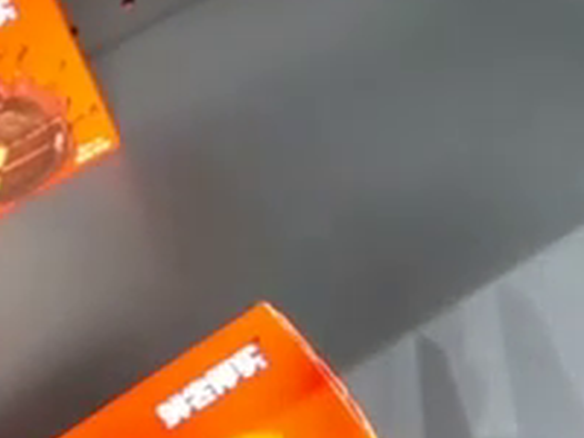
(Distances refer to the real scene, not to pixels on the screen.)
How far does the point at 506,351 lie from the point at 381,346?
0.122 feet

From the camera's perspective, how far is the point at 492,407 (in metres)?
0.28

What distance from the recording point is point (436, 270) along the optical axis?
30.9 centimetres

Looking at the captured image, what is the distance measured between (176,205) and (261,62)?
2.70 inches

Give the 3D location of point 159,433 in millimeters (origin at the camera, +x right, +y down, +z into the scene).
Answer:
(-25, 40, 179)

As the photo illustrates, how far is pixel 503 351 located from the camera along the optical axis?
0.29 m

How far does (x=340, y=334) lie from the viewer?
30.1cm

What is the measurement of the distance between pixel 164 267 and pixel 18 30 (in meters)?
0.09

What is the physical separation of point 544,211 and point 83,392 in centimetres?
15.8

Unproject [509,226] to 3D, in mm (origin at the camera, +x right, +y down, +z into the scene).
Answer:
(69, 2, 315)

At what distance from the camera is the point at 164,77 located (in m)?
0.37

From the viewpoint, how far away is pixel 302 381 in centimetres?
18.3

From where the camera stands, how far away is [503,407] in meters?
0.28

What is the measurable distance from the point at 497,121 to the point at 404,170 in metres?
0.04

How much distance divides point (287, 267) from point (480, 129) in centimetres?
8.3

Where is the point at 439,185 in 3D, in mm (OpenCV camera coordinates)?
(49, -11, 326)

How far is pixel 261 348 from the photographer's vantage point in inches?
7.42

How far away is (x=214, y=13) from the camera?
38.1cm
